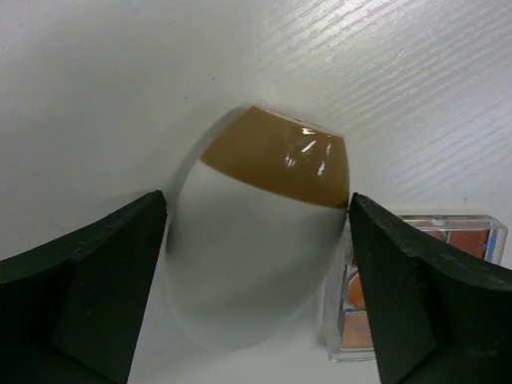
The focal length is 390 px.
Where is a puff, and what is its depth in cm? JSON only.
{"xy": [251, 271], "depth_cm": 14.5}
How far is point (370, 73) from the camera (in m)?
0.15
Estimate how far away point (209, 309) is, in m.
0.15
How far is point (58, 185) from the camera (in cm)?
14.6
